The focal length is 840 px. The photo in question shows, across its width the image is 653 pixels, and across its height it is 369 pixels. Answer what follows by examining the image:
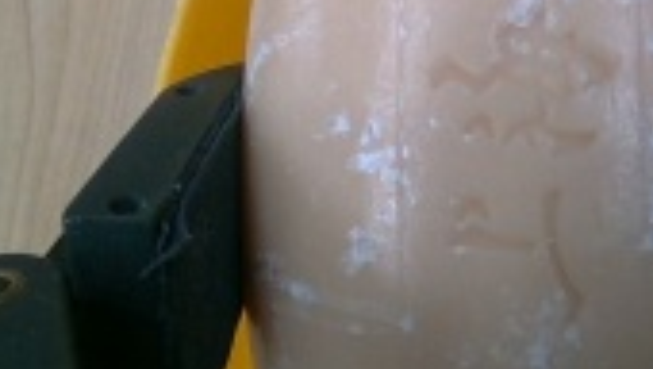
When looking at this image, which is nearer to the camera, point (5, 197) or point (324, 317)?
point (324, 317)

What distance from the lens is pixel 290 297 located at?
0.253ft

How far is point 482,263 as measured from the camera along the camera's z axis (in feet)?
0.228

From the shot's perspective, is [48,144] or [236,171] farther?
[48,144]

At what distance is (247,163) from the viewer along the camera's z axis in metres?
0.084

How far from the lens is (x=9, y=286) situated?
0.242ft

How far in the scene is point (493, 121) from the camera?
0.226 ft

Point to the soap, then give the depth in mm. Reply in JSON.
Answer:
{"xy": [508, 174], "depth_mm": 69}

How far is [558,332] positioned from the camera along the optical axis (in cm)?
6.9

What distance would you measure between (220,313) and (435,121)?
1.15 inches

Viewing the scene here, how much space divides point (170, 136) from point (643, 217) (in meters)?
0.044

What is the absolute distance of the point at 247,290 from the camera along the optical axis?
0.085 m

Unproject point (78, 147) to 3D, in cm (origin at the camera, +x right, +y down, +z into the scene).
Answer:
(-5.0, -0.8, 17.5)

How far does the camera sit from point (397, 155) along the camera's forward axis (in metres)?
0.070

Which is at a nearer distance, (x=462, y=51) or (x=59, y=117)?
(x=462, y=51)

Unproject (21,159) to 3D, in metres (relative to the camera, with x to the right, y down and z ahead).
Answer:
(-0.062, -0.006, 0.178)

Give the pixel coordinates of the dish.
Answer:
(209, 17)
